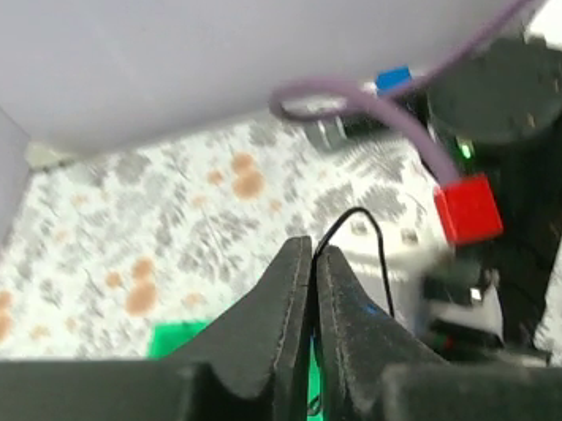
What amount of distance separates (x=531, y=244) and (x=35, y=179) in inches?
31.67

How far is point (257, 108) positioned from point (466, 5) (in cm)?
31.3

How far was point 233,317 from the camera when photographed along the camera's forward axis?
96mm

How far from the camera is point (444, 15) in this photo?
2.421ft

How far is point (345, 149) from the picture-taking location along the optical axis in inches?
28.90

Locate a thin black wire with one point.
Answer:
(372, 220)

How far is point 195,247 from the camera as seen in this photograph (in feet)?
2.411

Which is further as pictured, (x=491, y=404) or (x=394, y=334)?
(x=394, y=334)

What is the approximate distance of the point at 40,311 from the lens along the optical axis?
0.770 metres

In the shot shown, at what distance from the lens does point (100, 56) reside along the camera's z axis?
2.691 ft

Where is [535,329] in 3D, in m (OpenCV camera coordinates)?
(0.114, 0.053, 0.272)

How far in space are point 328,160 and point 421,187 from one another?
124 millimetres

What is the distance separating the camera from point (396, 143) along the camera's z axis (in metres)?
0.711

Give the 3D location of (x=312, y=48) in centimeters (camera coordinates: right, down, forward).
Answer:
(4.1, -20.7, 78.4)

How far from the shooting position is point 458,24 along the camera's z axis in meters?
0.748

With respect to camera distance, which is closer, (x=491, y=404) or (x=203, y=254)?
(x=491, y=404)

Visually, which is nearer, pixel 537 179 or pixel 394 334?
pixel 394 334

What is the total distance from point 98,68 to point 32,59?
0.089 metres
